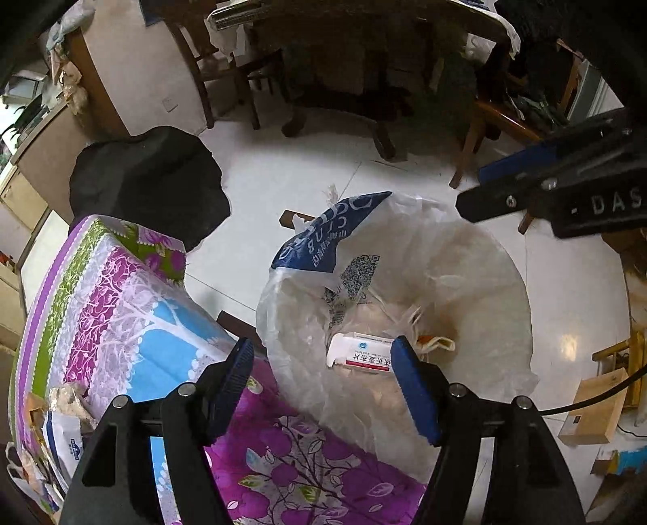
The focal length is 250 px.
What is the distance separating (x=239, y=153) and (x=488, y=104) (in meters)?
1.07

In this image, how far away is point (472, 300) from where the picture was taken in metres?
0.24

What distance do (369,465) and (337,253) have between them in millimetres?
199

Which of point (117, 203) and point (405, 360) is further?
point (117, 203)

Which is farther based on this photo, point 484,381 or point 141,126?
point 141,126

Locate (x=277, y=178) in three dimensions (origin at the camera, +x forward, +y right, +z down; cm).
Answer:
(93.5, -18.1, -39.0)

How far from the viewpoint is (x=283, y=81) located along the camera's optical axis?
1.15 m

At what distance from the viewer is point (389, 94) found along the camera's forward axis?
0.93 metres

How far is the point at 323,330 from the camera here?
0.29m

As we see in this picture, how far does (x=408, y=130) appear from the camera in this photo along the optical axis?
1050 millimetres

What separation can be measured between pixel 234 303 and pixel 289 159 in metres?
0.66

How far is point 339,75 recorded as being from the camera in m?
0.84

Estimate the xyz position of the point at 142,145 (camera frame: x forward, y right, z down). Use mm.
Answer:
(776, -796, -574)

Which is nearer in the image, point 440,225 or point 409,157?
point 440,225

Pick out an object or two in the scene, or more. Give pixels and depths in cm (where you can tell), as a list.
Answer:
- cardboard box (595, 412)
- white plastic trash bag (453, 259): 24.8 cm

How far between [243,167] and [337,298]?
3.084 feet

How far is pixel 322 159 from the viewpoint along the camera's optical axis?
0.97 m

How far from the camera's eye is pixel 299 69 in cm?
101.4
